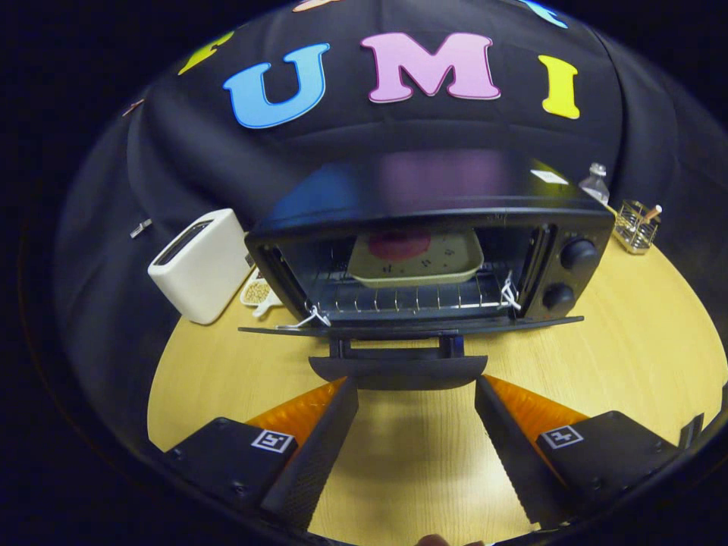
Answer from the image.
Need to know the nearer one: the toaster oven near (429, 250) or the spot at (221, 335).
the toaster oven near (429, 250)
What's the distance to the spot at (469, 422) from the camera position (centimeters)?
18.4 cm
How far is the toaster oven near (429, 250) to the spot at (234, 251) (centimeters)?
37.1 cm
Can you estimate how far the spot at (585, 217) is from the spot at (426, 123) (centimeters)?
61.3 cm
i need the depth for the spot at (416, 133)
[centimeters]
58.1 cm
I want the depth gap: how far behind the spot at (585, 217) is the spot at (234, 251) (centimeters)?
32.1 cm
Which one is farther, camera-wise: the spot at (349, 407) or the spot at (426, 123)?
the spot at (426, 123)
